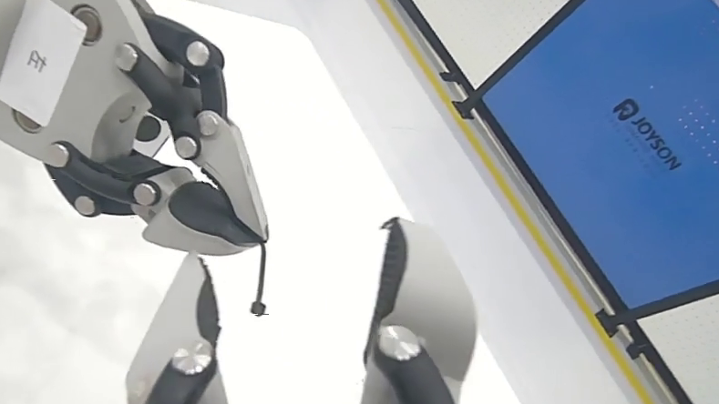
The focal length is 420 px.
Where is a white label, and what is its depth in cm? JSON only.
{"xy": [48, 38], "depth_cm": 13.5}
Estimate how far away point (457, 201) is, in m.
1.812
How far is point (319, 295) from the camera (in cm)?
44.0
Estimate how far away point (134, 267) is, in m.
0.351
